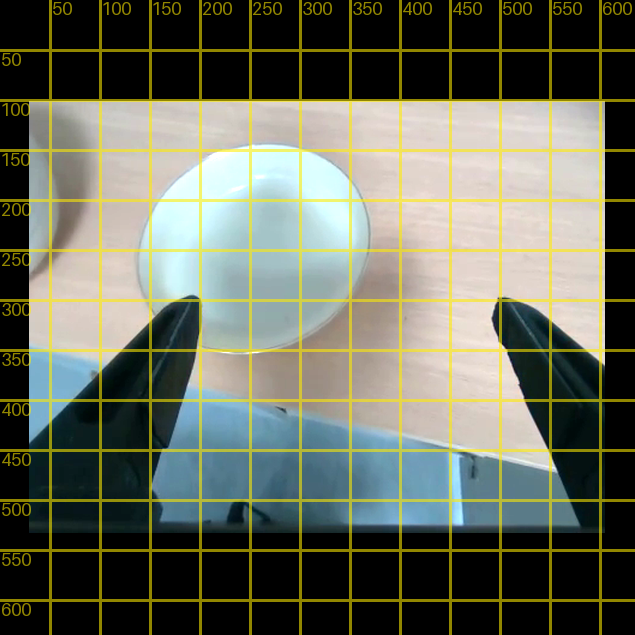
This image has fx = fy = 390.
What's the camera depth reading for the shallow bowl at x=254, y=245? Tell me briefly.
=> Somewhere near 26.5 centimeters.
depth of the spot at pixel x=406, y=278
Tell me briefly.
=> Maybe 24.4 centimeters.
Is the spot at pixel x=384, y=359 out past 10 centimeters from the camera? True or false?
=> true
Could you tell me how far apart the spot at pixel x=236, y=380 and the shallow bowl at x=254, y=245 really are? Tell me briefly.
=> The distance is about 9.0 centimeters.
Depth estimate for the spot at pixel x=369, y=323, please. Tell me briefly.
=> About 23.8 centimeters from the camera.
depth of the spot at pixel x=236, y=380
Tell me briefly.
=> Looks like 23.9 centimeters.
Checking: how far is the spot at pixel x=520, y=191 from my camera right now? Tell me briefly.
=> The camera is 25.6 centimeters from the spot at pixel x=520, y=191.
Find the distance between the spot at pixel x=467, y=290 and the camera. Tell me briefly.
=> I'd estimate 23.6 centimeters.
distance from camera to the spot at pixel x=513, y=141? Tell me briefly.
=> Its depth is about 27.1 centimeters.
